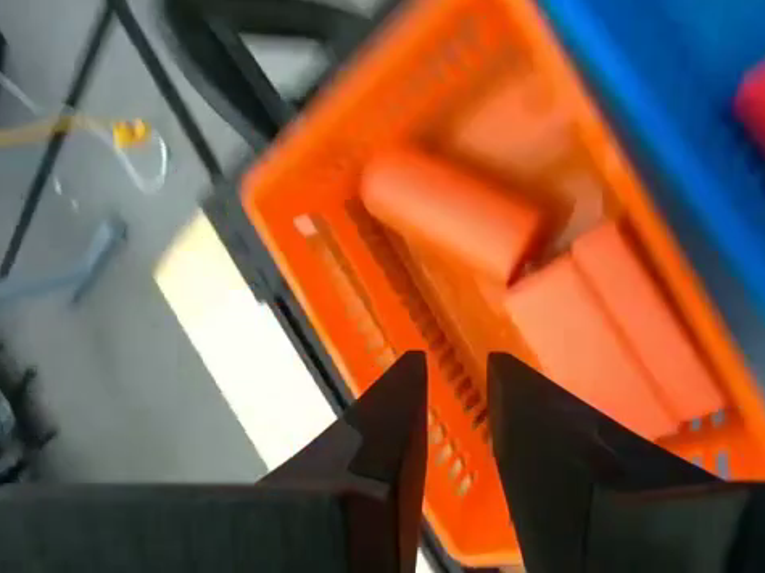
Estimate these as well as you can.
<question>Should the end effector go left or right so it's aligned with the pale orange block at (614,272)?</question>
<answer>For the pale orange block at (614,272), it's right.</answer>
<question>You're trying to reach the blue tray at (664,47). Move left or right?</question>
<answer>It's right for the blue tray at (664,47).</answer>
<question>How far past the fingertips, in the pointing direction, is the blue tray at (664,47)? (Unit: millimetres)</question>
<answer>54mm along the approach axis.</answer>
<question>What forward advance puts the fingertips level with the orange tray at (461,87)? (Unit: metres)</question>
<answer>0.094m ahead.</answer>
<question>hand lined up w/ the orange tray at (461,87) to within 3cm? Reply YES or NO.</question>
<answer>NO</answer>
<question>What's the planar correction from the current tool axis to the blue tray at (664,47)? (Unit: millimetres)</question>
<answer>The gripper should go 56mm to the right and 69mm up.</answer>
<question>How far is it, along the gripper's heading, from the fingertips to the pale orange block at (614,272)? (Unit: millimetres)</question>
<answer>37mm more.</answer>
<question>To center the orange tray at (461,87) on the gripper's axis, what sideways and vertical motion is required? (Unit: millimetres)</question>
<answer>Shift 6mm to the right and 59mm up.</answer>
